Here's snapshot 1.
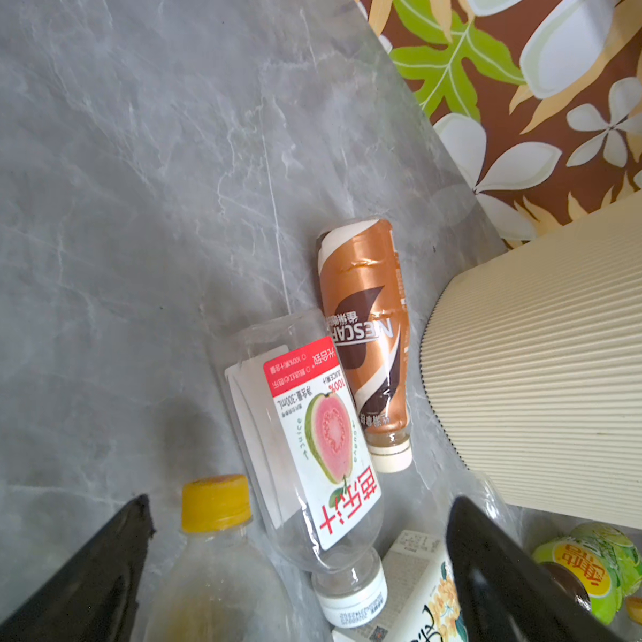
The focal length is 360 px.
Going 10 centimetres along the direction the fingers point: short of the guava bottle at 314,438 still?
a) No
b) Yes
a
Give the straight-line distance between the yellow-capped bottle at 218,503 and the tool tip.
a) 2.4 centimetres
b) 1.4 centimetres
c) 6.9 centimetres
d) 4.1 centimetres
c
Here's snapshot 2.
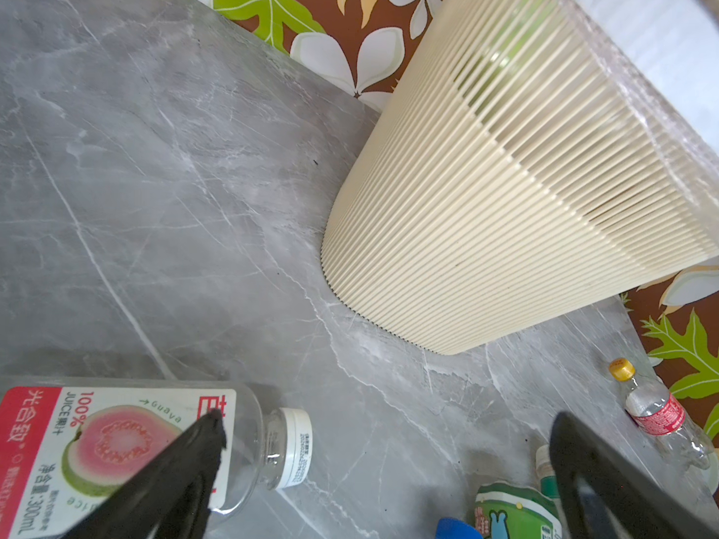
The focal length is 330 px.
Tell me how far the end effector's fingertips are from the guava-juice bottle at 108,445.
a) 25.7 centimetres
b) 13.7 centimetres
b
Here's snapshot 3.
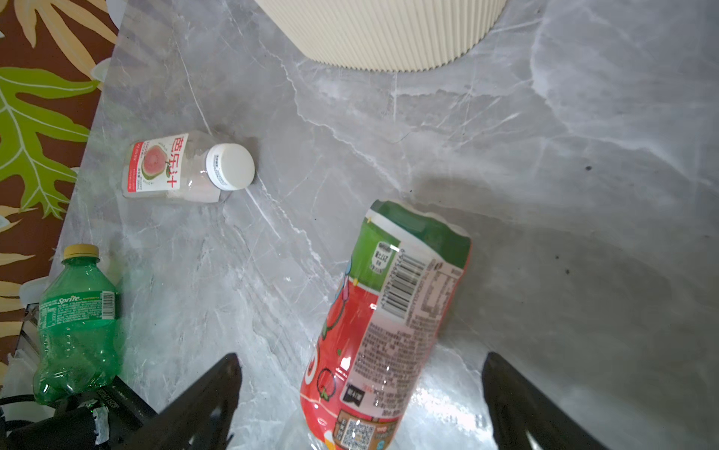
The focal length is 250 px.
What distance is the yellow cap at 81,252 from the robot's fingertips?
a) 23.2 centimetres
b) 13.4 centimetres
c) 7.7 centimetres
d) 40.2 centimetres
d
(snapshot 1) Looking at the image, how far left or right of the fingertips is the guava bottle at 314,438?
0.9 centimetres right
